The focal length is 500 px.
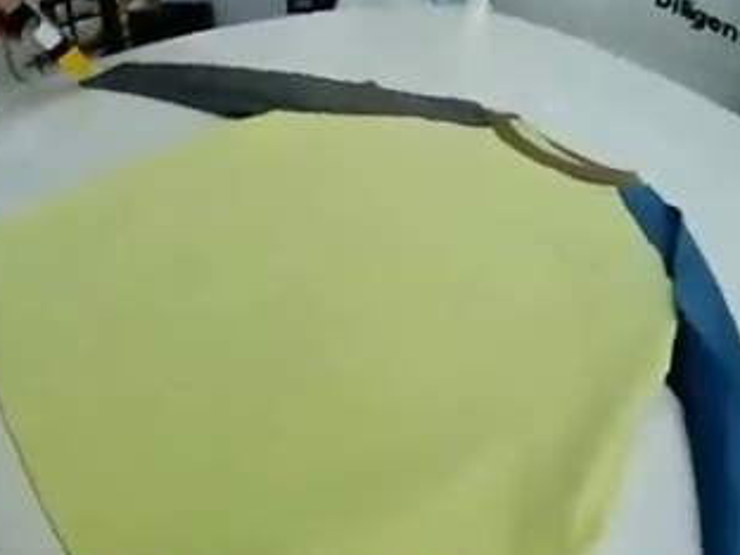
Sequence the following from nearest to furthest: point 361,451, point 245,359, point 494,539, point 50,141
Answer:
point 494,539, point 361,451, point 245,359, point 50,141

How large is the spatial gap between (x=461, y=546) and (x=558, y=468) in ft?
0.163

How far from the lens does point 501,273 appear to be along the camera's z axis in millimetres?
250

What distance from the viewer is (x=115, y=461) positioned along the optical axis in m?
0.154

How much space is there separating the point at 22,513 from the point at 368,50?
0.610m

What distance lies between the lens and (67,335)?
0.199 metres

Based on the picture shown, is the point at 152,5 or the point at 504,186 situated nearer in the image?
the point at 504,186

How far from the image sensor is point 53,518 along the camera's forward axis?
0.434 ft

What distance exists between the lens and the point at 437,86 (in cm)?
49.7

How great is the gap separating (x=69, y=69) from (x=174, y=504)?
0.509 m

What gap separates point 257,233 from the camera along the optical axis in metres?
0.264

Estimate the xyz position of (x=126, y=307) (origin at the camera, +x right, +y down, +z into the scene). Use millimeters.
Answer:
(-113, 12, 216)

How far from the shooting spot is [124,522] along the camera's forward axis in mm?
137

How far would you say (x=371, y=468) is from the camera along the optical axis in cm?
16.6

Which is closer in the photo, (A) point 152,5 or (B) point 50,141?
(B) point 50,141

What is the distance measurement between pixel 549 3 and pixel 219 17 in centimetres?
172.5

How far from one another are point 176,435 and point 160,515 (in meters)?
0.033

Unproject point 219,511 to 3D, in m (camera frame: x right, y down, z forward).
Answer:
(-0.047, 0.077, 0.146)

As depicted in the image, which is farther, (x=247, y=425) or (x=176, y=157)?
(x=176, y=157)

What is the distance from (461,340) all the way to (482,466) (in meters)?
0.059

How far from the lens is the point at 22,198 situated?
29.4 cm

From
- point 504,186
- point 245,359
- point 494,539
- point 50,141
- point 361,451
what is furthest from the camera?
point 50,141

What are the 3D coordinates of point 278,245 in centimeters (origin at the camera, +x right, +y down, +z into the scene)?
(-4.7, -1.7, 25.7)
